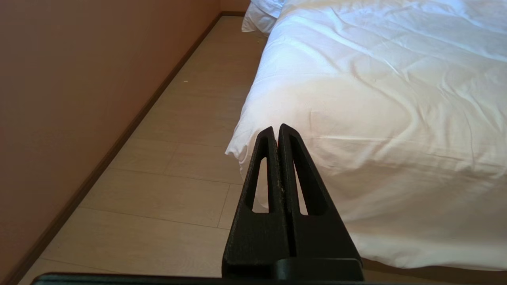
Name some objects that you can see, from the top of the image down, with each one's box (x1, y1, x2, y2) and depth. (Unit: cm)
- bed with white sheet: [227, 0, 507, 270], 44.3 cm
- white pillow: [242, 0, 285, 35], 125.9 cm

